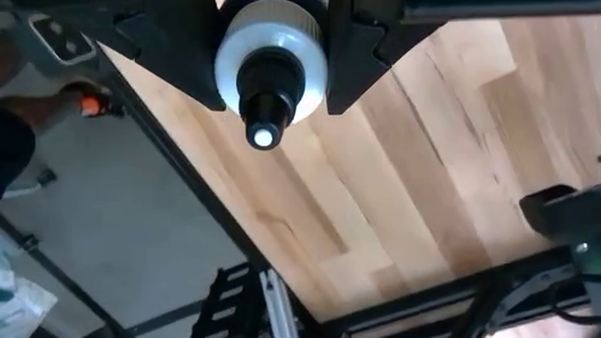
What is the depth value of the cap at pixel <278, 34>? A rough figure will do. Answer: 81 millimetres.
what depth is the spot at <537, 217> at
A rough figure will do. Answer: 247 millimetres.
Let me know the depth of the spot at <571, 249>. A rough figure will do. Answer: 370 millimetres.
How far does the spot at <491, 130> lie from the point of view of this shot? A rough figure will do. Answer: 352 millimetres.
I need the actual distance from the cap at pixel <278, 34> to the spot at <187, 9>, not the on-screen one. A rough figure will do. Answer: 19 millimetres.
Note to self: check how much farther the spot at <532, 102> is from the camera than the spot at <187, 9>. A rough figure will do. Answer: 259 millimetres.
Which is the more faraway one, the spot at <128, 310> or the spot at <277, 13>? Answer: The spot at <128, 310>.
